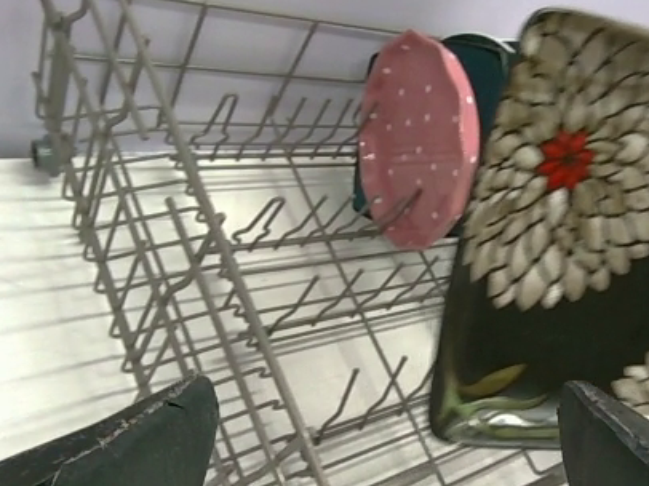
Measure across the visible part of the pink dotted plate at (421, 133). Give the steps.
True size: about 18.7 cm
Edges: (418, 34), (418, 248)
Size in the image = 248 - 34 = 214 px
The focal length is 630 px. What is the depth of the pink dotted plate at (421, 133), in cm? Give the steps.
Depth = focal length * true size / size in the image = 630 * 18.7 / 214 = 55.1 cm
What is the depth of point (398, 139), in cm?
61.0
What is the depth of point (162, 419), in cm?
12.1
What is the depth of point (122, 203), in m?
0.38
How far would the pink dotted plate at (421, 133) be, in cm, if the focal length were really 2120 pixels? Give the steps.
Depth = focal length * true size / size in the image = 2120 * 18.7 / 214 = 185.3 cm
